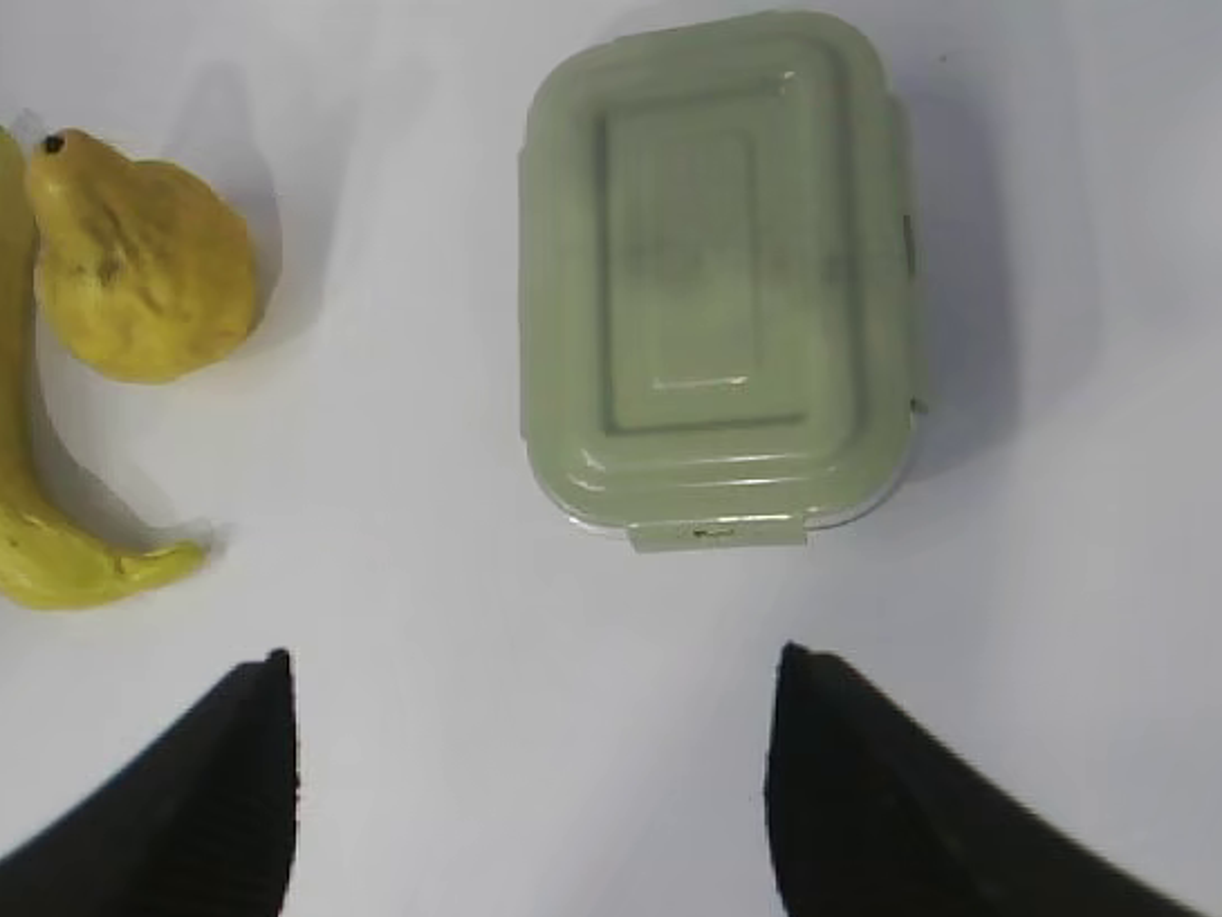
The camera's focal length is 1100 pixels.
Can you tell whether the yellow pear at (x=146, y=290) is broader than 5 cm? yes
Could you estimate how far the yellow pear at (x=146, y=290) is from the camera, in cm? approximately 35.1 cm
